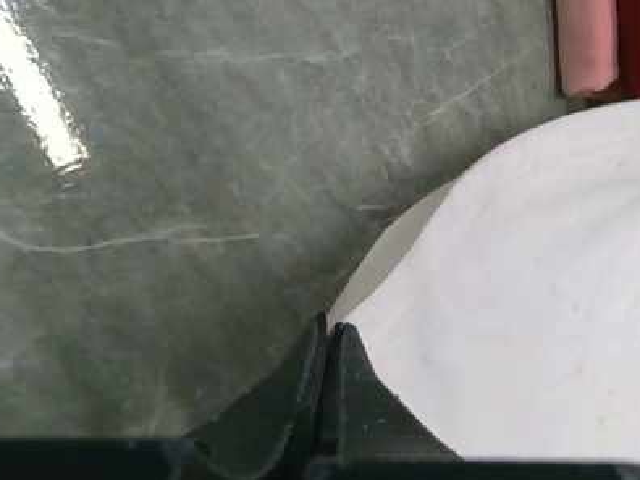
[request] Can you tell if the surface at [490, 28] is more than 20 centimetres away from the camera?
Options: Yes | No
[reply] Yes
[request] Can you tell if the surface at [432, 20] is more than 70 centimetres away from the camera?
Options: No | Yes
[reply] No
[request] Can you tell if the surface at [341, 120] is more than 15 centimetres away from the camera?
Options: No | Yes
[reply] Yes
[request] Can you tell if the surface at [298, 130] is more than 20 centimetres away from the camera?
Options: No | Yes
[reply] Yes
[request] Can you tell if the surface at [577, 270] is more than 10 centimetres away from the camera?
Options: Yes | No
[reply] Yes
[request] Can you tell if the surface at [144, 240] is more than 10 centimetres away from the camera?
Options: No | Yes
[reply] Yes
